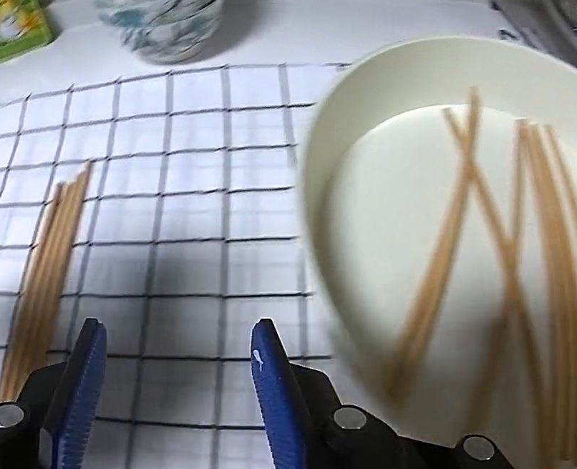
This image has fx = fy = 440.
[INFO] range to the spot at pixel (358,313): 0.233 metres
[INFO] viewer distance to the spot at pixel (327,205): 0.269 metres
[INFO] the spot at pixel (34,175) observed depth: 0.315 metres
[INFO] real distance the spot at pixel (520,348) to the spot at pixel (358,313): 0.099 metres
[INFO] farther item, the spot at pixel (429,273) vs the spot at pixel (180,28): the spot at pixel (180,28)
[INFO] measured depth of the spot at pixel (520,348): 0.220 metres
[INFO] dist the spot at pixel (327,205) to the spot at pixel (34,175): 0.236 metres
